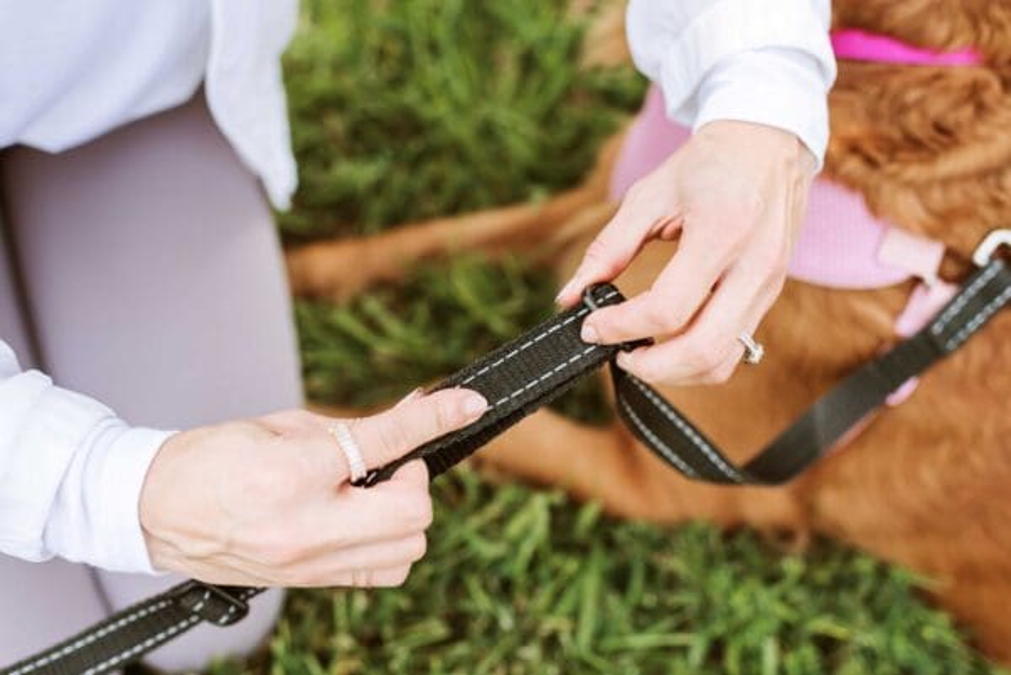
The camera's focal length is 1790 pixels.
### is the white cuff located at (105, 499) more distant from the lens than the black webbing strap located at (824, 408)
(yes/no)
No.

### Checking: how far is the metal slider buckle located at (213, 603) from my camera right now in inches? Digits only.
37.4

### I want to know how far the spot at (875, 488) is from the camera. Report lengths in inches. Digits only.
47.1

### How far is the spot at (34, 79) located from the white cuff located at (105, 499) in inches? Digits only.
10.0

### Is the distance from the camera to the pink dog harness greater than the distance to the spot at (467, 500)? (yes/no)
No.

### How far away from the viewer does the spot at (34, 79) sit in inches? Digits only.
38.6

